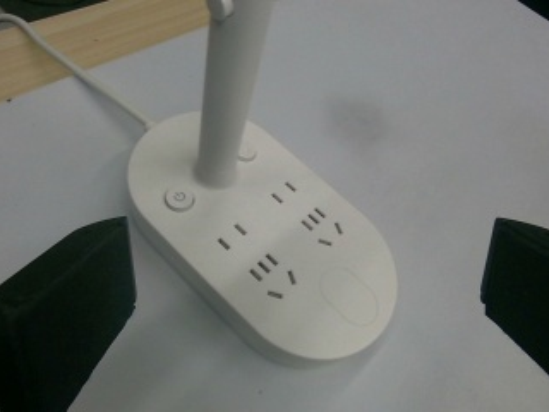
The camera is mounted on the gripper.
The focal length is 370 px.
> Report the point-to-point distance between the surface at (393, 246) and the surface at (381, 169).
0.066 m
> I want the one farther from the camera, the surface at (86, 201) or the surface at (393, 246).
the surface at (393, 246)
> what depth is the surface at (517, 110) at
0.373 m
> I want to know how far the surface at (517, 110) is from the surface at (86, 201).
0.399 m
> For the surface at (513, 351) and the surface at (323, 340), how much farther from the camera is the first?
0.053 m
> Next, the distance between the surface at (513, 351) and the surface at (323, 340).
0.143 m
